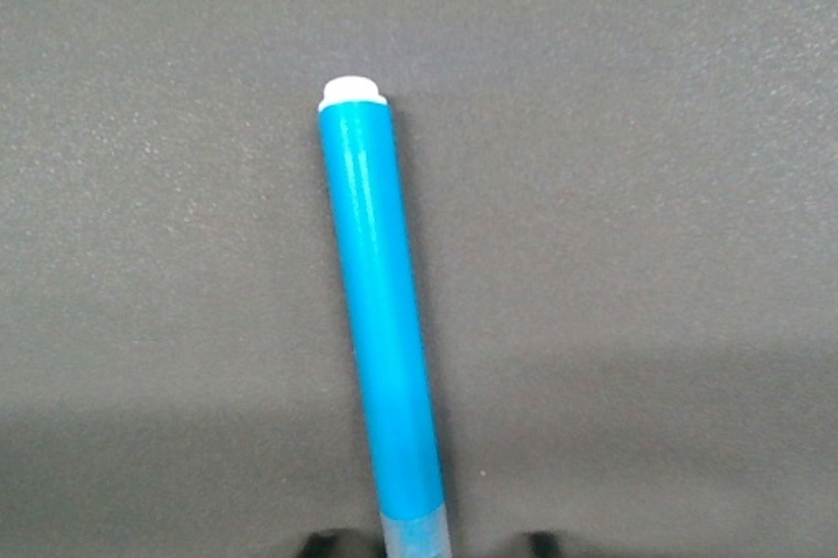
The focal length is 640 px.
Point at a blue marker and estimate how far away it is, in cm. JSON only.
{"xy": [352, 110], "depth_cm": 13.3}
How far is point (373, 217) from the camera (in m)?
0.14
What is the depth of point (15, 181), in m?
0.15
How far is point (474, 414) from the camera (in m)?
0.15
